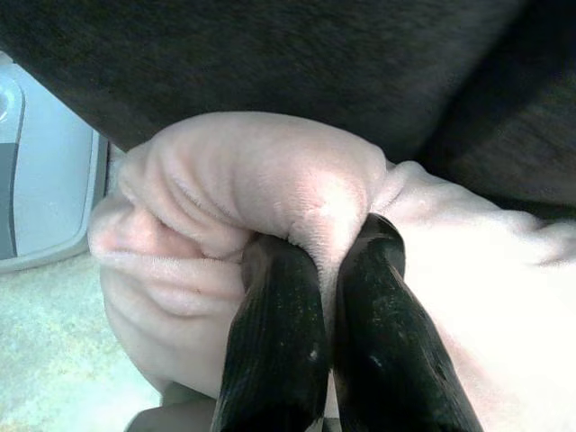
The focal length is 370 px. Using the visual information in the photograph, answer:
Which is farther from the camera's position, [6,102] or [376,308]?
[6,102]

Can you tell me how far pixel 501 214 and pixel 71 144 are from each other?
0.41 meters

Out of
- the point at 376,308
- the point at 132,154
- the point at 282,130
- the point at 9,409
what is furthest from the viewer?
the point at 9,409

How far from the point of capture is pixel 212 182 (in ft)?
0.31

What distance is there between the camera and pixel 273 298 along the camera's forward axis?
6.2cm

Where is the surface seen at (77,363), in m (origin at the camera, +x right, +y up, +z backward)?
(-0.227, -0.155, -0.379)

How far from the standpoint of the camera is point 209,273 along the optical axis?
104 millimetres

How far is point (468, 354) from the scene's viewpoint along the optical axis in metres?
0.10

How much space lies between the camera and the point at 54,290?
0.39 metres

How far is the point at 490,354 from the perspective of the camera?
0.10 meters

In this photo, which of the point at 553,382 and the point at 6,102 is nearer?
the point at 553,382

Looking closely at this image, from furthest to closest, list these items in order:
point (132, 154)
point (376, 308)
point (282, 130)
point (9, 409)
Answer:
point (9, 409)
point (132, 154)
point (282, 130)
point (376, 308)

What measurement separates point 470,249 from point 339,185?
0.06 m

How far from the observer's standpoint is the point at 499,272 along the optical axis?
0.364 feet

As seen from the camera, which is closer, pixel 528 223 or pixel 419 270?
pixel 419 270

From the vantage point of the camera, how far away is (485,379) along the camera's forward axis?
0.307ft

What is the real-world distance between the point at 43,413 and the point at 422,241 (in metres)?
0.43

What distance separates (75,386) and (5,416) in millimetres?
67

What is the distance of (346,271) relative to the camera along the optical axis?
6.9cm

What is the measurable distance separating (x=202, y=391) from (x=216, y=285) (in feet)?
0.11

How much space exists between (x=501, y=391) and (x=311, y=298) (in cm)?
6.7

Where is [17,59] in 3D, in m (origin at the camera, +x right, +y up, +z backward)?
(-0.130, 0.073, -0.169)

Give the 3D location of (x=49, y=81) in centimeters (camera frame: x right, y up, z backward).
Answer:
(-12.5, 6.9, -18.5)
